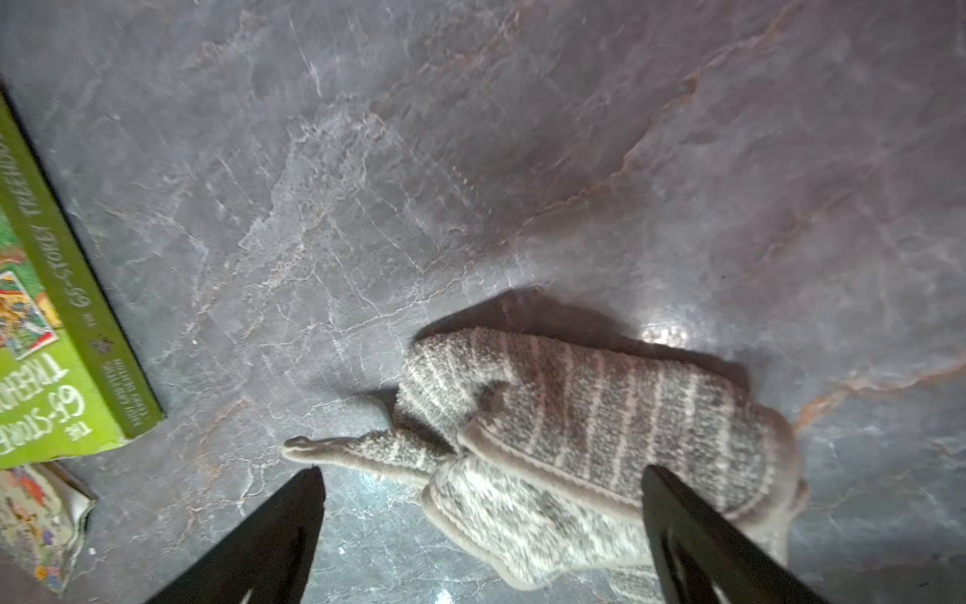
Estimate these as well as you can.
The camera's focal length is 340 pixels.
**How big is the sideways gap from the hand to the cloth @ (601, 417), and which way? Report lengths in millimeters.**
right: 46 millimeters

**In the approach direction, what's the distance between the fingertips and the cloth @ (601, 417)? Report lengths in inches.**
1.3 inches

